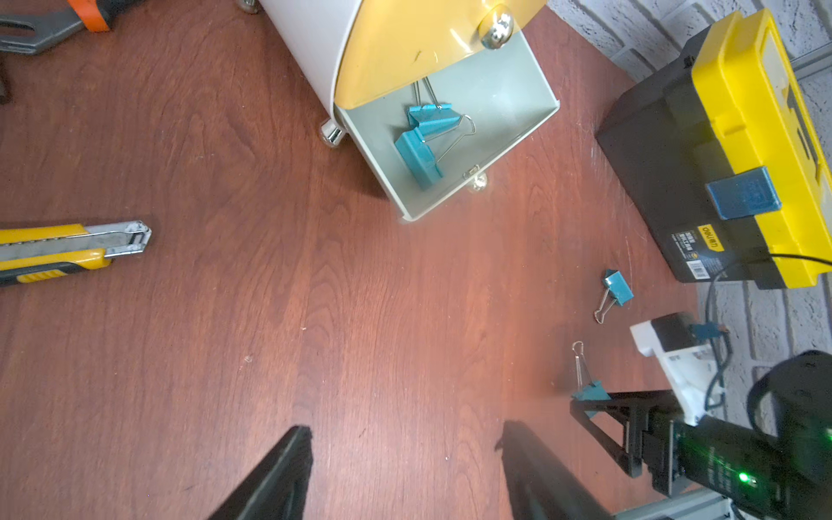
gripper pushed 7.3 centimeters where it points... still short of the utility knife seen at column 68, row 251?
Yes

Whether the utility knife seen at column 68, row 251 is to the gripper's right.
No

